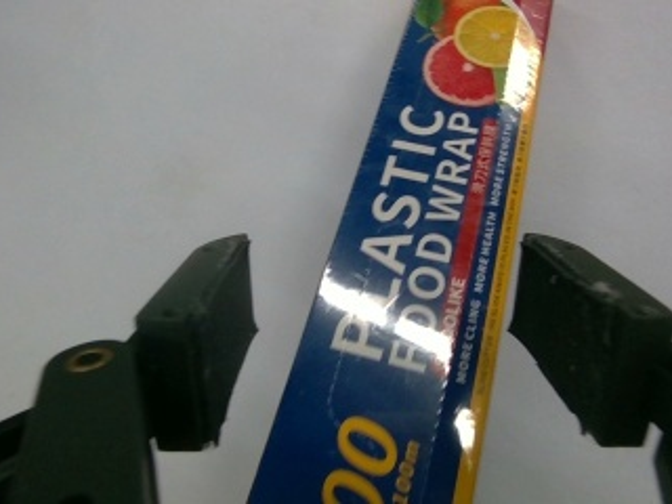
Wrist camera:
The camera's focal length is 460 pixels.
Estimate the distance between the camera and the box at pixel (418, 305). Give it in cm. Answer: approximately 12.3 cm
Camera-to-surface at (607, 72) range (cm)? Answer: approximately 21.5 cm
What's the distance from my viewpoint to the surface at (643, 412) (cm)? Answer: approximately 7.1 cm
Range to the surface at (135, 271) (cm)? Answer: approximately 19.2 cm
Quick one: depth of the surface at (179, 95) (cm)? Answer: approximately 22.9 cm
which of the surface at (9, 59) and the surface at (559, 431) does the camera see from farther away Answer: the surface at (9, 59)
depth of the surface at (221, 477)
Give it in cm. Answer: approximately 15.7 cm
